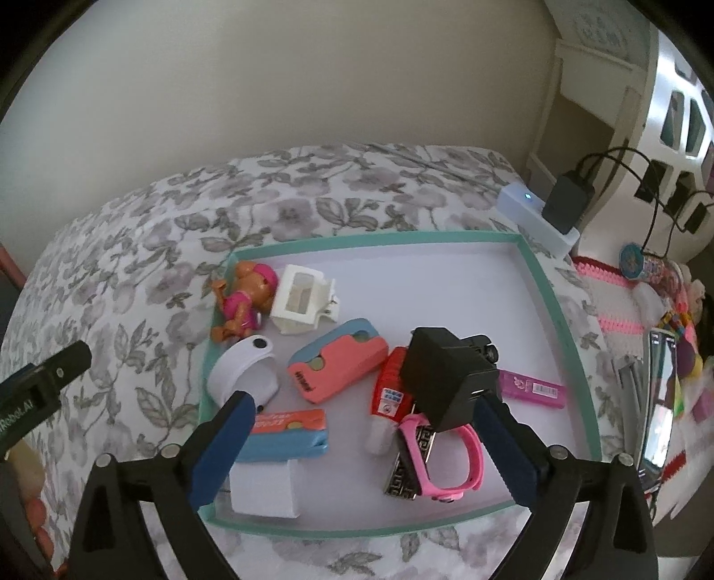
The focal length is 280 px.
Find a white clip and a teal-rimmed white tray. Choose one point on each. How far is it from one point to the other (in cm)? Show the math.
White clip: pixel (300, 304), depth ≈ 20.6 cm
Teal-rimmed white tray: pixel (510, 312), depth ≈ 22.3 cm
Offset in the image plane ≈ 18.1 cm
Depth offset = 22.3 - 20.6 = 1.7 cm
Straight-line distance = √(offset in the image plane² + depth offset²) = √(18.1² + 1.7²) = 18.2 cm
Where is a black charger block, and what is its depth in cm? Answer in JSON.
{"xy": [448, 379], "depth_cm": 12.9}
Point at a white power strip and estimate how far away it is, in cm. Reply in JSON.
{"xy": [531, 214], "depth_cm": 26.5}
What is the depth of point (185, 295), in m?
0.247
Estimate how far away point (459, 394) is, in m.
0.124
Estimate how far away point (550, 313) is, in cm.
20.5
